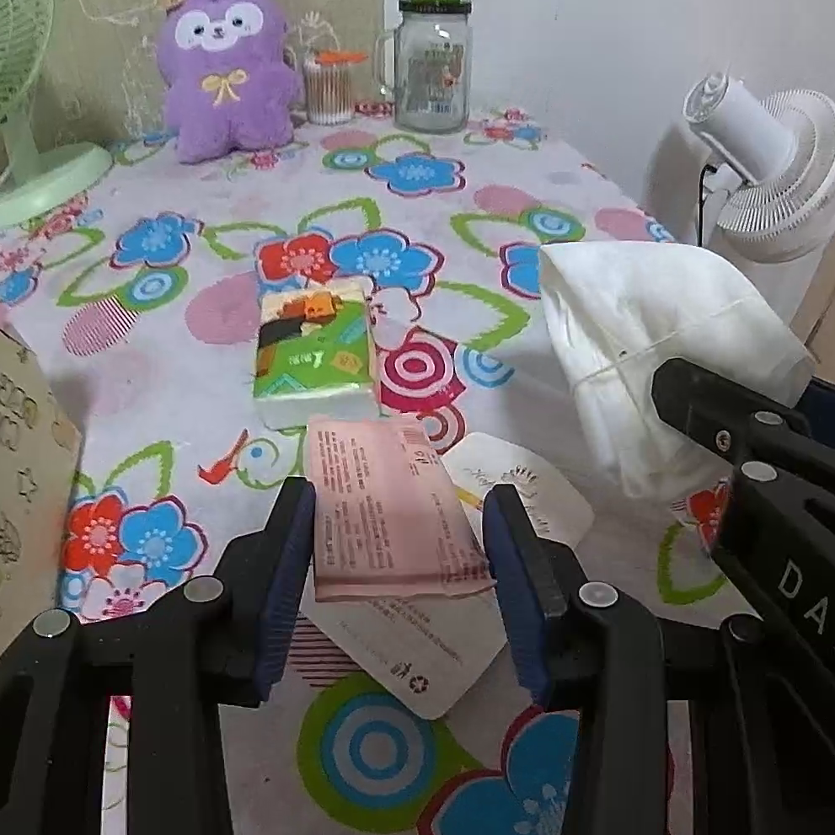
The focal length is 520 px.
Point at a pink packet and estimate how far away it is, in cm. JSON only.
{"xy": [386, 513], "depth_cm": 12.2}
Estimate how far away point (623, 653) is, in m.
0.06
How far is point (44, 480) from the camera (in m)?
0.17
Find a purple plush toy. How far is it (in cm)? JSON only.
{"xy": [230, 66], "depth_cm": 41.9}
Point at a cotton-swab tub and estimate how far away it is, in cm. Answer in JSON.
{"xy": [329, 88], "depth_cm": 49.4}
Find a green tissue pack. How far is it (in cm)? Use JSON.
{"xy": [316, 353], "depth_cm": 22.4}
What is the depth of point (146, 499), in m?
0.20
